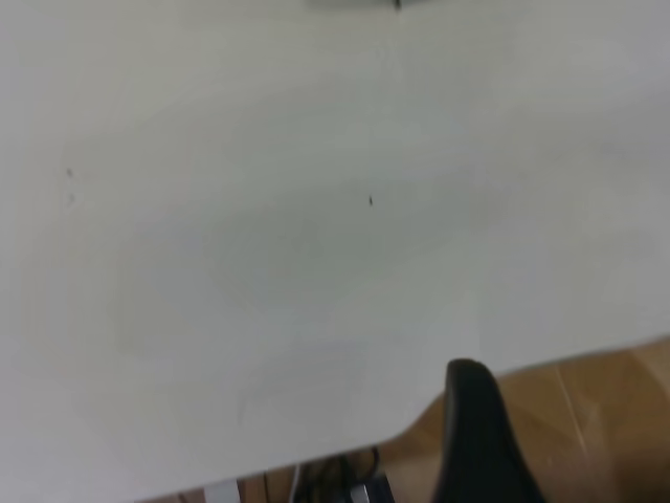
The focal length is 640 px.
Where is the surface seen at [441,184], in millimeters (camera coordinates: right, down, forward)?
(71, -53, 458)

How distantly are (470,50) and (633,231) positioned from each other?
179 millimetres

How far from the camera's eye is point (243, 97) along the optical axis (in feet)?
1.585

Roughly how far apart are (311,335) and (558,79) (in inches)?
10.47

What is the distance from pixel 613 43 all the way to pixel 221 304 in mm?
351

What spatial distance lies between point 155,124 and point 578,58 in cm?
32.0

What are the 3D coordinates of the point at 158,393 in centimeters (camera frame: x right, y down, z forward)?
(-11.8, 8.7, 41.6)

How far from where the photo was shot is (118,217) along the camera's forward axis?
0.455 m

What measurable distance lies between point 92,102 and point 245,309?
0.660ft

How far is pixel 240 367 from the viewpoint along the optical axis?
1.377ft

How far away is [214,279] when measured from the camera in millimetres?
439

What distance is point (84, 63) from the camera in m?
0.494

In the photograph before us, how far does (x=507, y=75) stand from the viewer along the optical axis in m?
0.484

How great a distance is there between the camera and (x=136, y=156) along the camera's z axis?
47.0 centimetres

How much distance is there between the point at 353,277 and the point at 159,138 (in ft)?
0.583

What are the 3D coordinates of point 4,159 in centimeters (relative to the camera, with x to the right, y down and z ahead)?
(-24.5, -7.2, 47.1)

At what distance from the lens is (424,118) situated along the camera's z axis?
475 millimetres

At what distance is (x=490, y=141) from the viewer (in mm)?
468
